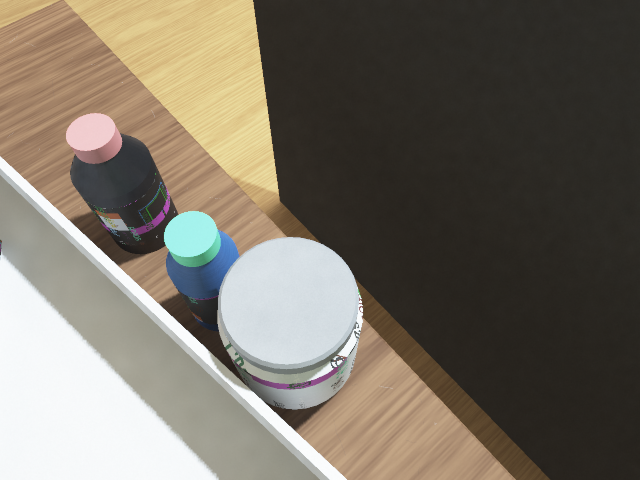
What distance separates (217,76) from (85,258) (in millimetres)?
1111

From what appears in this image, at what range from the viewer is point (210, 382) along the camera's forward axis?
35.8 cm

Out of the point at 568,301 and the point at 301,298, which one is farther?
the point at 568,301

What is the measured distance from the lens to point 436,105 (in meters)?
0.57

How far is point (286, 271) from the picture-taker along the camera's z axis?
0.960ft

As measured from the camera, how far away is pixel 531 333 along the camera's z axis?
690 millimetres

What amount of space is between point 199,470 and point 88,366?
0.11 metres

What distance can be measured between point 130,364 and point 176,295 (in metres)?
0.06

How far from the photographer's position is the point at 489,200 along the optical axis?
1.941ft

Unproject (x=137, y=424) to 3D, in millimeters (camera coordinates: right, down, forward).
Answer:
(-122, 123, 345)

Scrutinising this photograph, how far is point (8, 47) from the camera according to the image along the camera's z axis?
52.2cm

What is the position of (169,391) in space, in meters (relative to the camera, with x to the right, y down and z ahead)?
(-0.103, 0.104, 0.355)

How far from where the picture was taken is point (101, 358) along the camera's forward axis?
1.203 feet

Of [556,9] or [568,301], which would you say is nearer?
[556,9]

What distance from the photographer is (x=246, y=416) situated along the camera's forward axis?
1.140 ft

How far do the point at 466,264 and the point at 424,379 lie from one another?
385mm

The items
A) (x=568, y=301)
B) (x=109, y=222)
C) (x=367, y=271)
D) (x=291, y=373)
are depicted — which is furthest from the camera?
(x=367, y=271)
